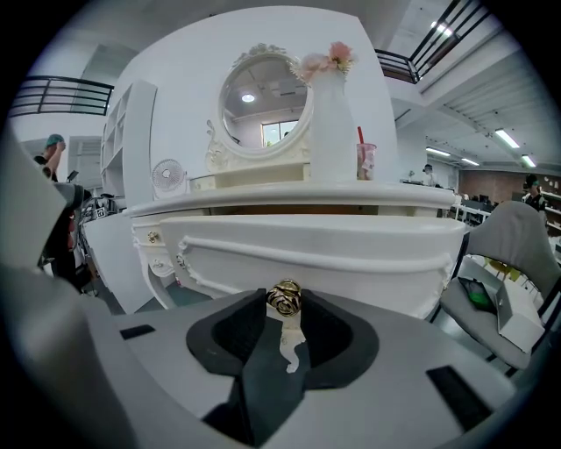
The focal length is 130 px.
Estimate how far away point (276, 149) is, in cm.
54.7
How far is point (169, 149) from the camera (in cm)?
69.3
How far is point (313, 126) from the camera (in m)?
0.22
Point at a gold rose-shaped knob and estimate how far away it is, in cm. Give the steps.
Location: (283, 296)
Endpoints: (275, 286), (299, 310)
Size in pixels = √((299 - 275)² + (310 - 286)²) = 34 px
Real size ≈ 2.2 cm
Depth = focal length · real size / size in pixels = 130 · 2.2 / 34 = 8.4 cm
